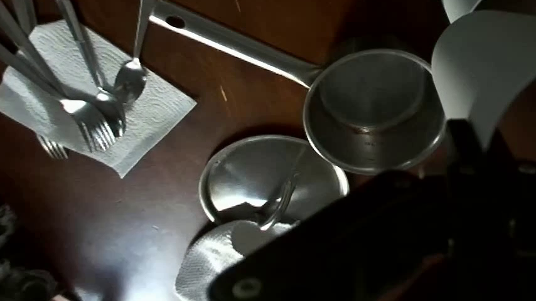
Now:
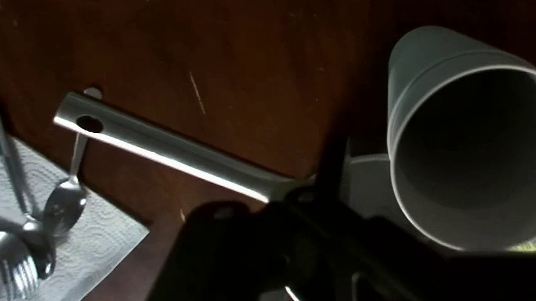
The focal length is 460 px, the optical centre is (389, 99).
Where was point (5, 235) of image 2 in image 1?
[83, 103]
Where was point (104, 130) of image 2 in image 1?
[185, 26]
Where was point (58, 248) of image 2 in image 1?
[125, 114]
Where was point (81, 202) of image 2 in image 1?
[143, 79]
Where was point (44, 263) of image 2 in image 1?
[116, 126]
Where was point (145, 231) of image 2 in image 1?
[194, 103]
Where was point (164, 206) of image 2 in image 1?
[208, 84]
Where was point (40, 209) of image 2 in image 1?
[109, 83]
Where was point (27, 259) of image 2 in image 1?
[103, 122]
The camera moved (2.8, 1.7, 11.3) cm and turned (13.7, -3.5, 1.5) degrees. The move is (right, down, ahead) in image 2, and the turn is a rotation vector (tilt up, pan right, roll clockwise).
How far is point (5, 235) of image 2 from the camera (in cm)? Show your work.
In image 1: (83, 103)
Lens distortion: small
With the camera's turn undone = (83, 103) rotated by (-13.7, 3.5, -1.5) degrees = (115, 221)
Shift in x = 115 − 5 = 110 px
Pixels from centre = 115 − 389 = -274 px
Depth = (focal length × move right − pixels from centre × move ahead) / shift = (460 × 2.8 − (-274) × 11.3) / 110 = (1288 − (-3096.2)) / 110 = 4384.2 / 110 = 39.9 cm
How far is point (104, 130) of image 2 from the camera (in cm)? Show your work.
In image 1: (185, 26)
Lens distortion: small
With the camera's turn undone = (185, 26) rotated by (-13.7, 3.5, -1.5) degrees = (219, 142)
Shift in x = 219 − 104 = 115 px
Pixels from centre = 219 − 389 = -170 px
Depth = (focal length × move right − pixels from centre × move ahead) / shift = (460 × 2.8 − (-170) × 11.3) / 115 = (1288 − (-1921)) / 115 = 3209 / 115 = 27.9 cm
